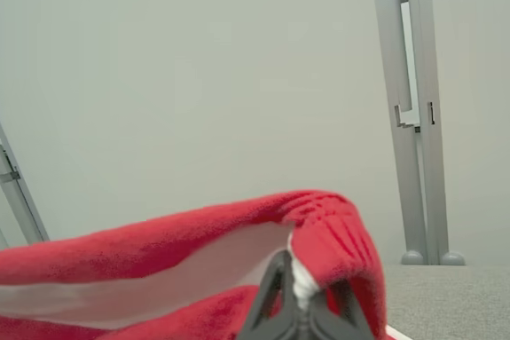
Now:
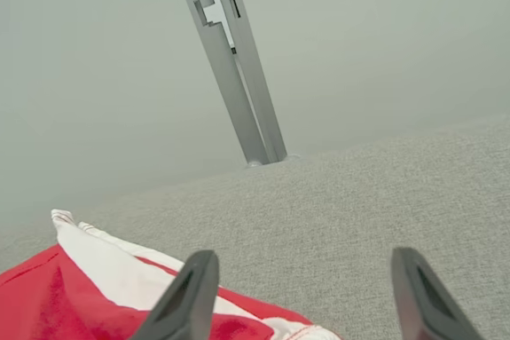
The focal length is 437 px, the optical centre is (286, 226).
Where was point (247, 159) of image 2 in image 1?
[408, 247]
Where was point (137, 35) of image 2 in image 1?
[335, 127]
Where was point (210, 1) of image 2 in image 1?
[408, 107]
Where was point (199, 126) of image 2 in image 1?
[369, 211]
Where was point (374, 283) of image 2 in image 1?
out of view
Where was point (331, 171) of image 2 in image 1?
out of view
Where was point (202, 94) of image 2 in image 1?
[380, 184]
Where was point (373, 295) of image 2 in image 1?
out of view
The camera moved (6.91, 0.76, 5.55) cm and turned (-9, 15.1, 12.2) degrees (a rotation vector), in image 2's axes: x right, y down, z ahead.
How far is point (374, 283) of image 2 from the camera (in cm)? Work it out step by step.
In image 1: out of view, so can't triangulate
Depth by eye ≈ 25.0 cm
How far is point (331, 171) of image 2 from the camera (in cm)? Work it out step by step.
In image 1: out of view, so can't triangulate
Depth by eye ≈ 38.8 cm
